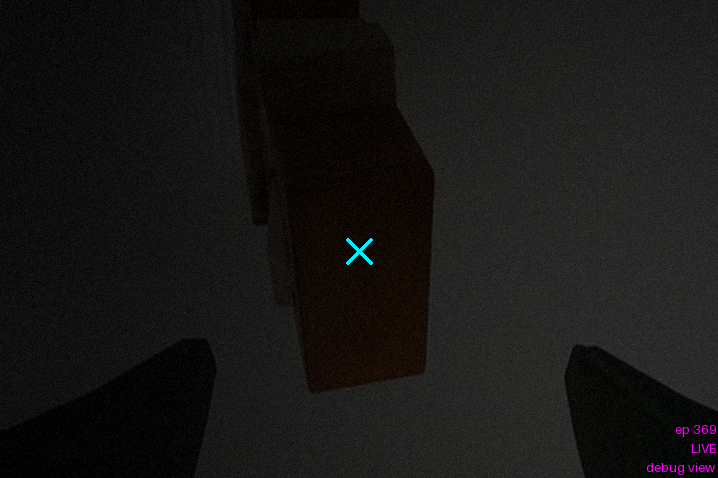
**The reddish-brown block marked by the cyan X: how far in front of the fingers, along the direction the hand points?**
About 1.3 cm

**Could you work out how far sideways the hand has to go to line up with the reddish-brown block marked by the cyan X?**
Left 0.5 cm

